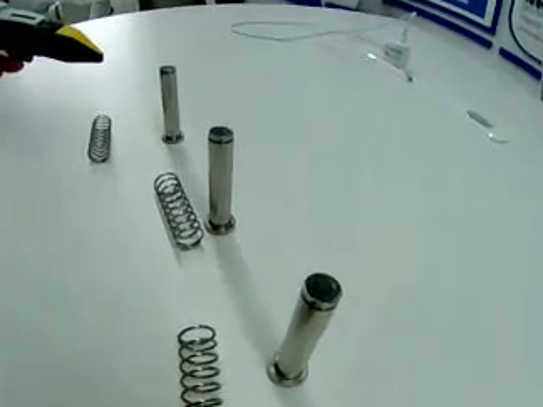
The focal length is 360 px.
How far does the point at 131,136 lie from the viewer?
0.853ft

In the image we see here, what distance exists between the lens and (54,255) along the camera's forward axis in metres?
0.16

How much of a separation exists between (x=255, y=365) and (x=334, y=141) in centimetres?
19.9

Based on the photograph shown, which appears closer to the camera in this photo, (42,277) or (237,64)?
(42,277)

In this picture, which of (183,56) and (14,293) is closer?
(14,293)

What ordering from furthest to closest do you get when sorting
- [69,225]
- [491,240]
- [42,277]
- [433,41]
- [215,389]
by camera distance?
[433,41] → [491,240] → [69,225] → [42,277] → [215,389]

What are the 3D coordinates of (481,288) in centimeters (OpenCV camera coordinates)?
(13.2, 4.5, 18.7)

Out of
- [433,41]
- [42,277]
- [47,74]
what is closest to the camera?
[42,277]

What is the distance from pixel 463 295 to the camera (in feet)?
0.59

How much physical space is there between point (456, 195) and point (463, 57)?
756 mm

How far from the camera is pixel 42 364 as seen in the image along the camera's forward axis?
4.61 inches

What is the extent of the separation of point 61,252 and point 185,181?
0.09 meters

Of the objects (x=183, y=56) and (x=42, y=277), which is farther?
(x=183, y=56)

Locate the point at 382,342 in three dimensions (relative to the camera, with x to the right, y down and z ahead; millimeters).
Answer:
(54, 62, 151)

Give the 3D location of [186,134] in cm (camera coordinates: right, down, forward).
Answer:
(-6.4, -5.5, 26.7)

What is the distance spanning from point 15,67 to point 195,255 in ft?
0.80

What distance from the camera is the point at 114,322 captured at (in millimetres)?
140

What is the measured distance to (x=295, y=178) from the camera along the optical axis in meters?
0.24

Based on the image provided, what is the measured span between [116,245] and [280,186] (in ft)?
0.35

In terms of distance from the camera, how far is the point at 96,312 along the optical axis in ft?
0.47

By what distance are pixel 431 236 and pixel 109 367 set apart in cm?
19.9

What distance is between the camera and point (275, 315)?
15.5cm

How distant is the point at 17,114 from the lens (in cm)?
29.3
